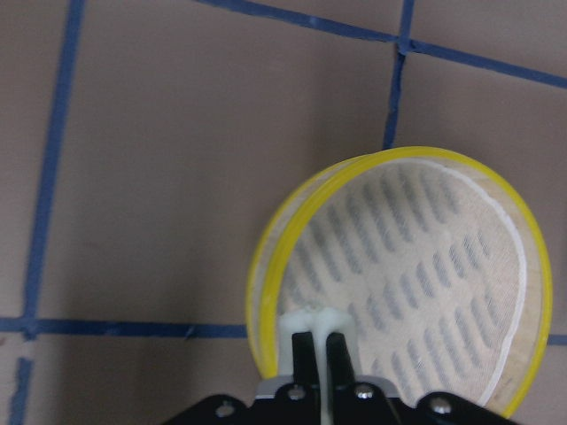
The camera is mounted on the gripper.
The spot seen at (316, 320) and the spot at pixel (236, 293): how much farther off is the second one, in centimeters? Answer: 14.2 cm
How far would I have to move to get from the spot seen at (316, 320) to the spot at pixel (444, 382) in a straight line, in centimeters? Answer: 18.6 cm
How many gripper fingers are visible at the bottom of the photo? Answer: Two gripper fingers are visible.
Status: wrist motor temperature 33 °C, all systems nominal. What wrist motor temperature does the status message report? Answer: 33 °C
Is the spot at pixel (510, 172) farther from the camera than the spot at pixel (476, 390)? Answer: yes
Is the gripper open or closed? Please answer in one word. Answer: Closed
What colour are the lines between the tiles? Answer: Blue
